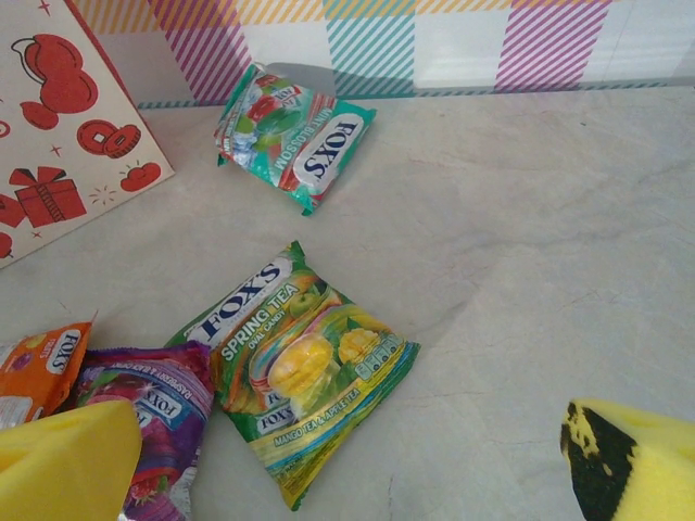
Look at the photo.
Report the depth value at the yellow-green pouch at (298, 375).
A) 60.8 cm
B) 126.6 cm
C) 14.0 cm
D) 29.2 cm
D
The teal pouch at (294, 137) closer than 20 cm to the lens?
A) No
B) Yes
A
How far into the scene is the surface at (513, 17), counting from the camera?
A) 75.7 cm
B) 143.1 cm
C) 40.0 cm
C
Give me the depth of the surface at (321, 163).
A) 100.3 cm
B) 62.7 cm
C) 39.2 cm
C
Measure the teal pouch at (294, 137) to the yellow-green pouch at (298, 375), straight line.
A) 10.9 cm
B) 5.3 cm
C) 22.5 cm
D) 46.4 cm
C
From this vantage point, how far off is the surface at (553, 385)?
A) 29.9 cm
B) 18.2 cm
A
